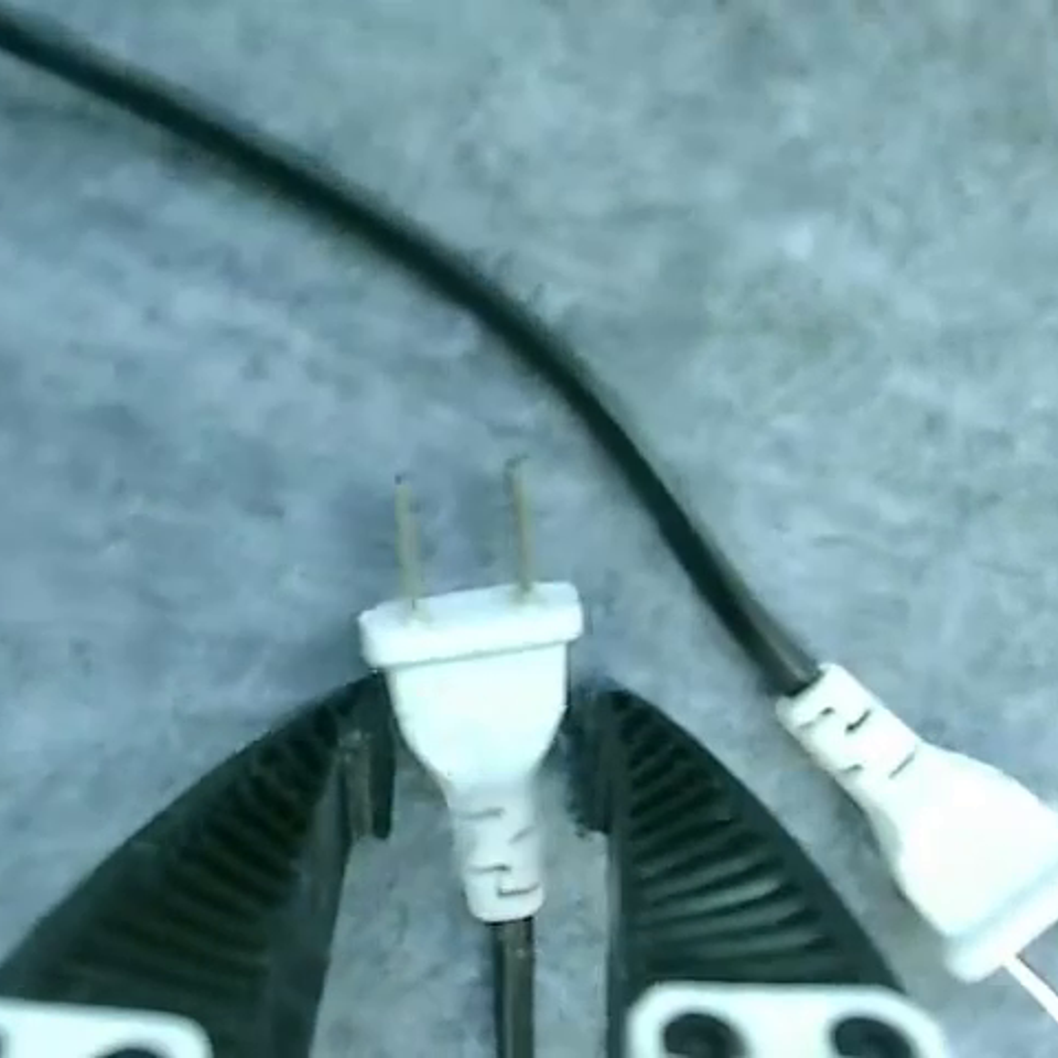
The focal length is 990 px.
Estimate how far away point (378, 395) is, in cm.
10.2
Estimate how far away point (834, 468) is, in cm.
10.4
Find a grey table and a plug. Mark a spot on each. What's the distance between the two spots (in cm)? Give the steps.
Grey table: at (7, 441), depth ≈ 10.2 cm
Plug: at (470, 695), depth ≈ 10.0 cm
Offset across the image ≈ 5.4 cm
Depth offset = 10.2 - 10.0 = 0.2 cm
Distance = √(offset across the image² + depth offset²) = √(5.4² + 0.2²) = 5.4 cm
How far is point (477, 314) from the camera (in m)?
0.100
